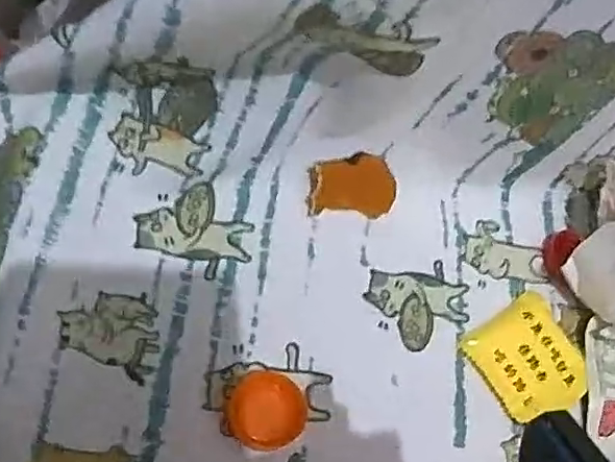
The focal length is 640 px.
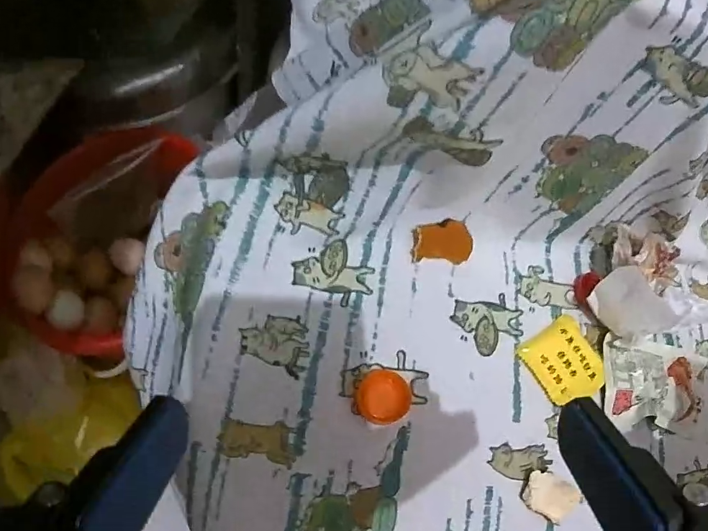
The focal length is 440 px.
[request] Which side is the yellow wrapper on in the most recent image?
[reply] right
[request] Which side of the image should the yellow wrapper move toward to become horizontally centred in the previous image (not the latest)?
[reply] left
